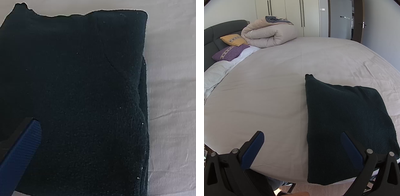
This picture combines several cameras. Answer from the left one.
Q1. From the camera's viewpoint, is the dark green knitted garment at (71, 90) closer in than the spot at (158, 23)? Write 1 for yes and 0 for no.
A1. 1

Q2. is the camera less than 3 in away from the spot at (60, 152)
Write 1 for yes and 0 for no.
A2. 0

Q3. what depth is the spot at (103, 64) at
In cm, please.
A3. It's about 20.9 cm away.

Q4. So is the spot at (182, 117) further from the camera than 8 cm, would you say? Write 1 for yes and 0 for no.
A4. 1

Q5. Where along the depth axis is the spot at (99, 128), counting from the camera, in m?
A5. Around 0.176 m.

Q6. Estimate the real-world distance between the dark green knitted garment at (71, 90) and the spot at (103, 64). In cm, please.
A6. I get 4.4 cm.

